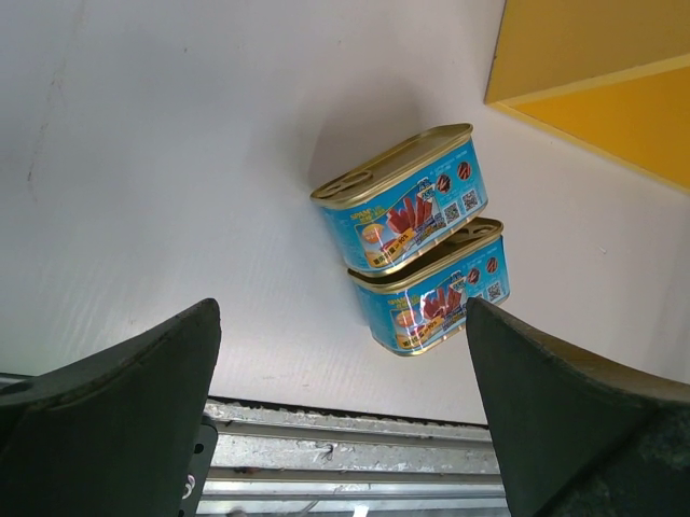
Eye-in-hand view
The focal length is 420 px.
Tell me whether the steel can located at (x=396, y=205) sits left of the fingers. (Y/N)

N

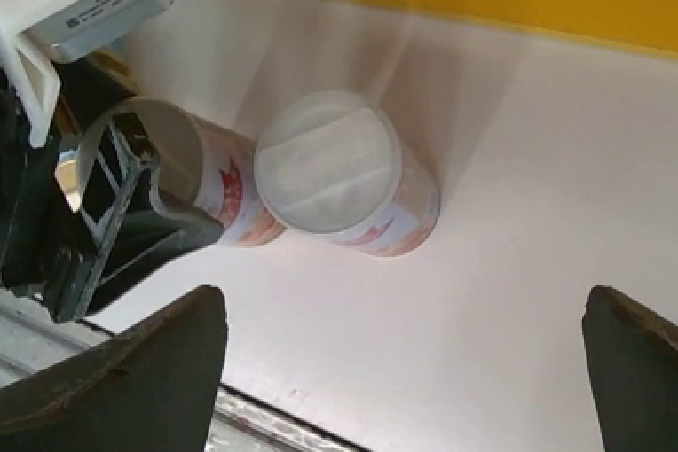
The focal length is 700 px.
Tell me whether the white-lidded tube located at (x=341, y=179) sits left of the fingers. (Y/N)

Y

